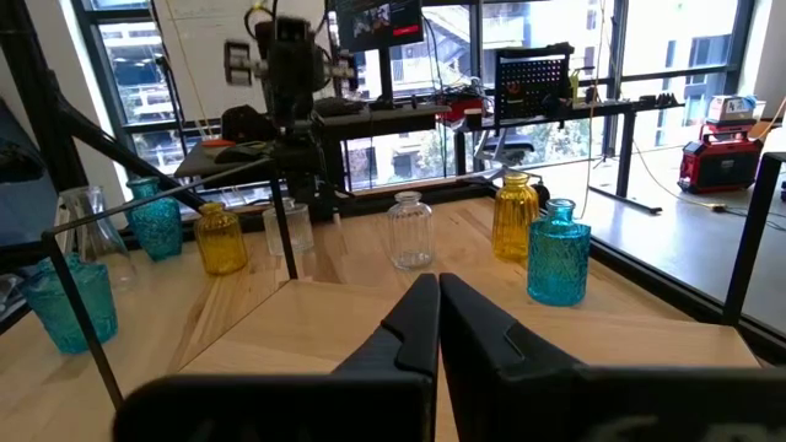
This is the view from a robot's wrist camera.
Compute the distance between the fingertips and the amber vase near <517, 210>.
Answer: 44.8 centimetres
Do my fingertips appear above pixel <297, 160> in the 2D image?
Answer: no
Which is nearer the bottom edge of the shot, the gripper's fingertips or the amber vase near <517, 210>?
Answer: the gripper's fingertips
